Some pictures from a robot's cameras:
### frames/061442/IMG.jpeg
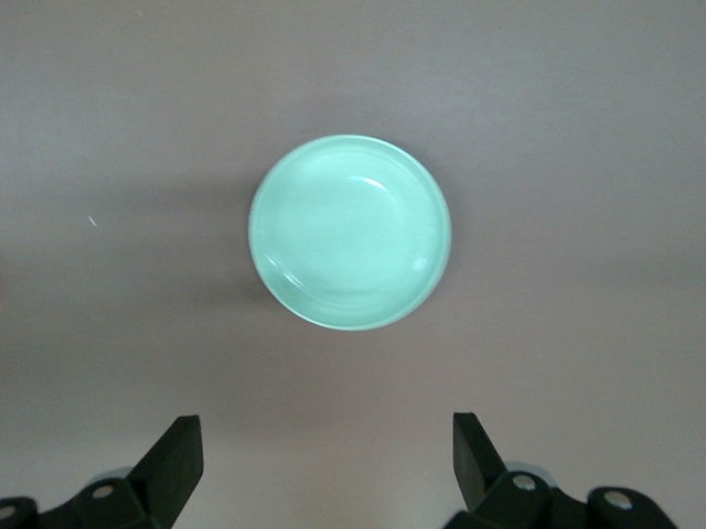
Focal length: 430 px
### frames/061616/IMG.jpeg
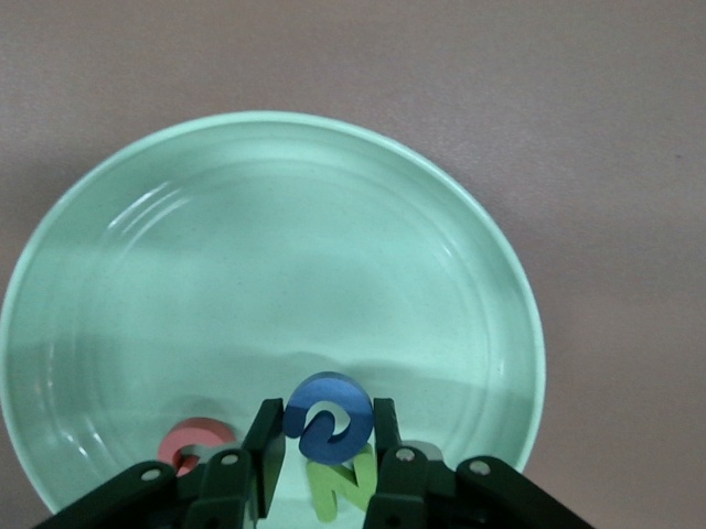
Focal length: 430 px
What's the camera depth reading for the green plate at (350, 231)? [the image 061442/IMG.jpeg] 44.5 cm
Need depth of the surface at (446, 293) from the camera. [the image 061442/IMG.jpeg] 46.3 cm
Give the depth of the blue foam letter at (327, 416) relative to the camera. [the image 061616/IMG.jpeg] 14.7 cm
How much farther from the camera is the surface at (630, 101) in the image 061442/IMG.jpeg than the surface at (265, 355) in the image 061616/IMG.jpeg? 23.3 cm
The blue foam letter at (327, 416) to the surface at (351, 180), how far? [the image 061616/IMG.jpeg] 8.5 cm
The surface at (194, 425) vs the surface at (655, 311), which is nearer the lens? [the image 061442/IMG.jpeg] the surface at (194, 425)
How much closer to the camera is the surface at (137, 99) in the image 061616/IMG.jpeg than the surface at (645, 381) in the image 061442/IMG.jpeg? 32.7 cm
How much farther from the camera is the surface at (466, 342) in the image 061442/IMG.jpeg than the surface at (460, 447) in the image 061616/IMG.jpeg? 30.1 cm
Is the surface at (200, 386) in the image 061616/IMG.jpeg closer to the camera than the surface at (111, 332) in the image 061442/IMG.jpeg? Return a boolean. true
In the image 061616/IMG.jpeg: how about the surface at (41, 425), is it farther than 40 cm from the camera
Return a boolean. false
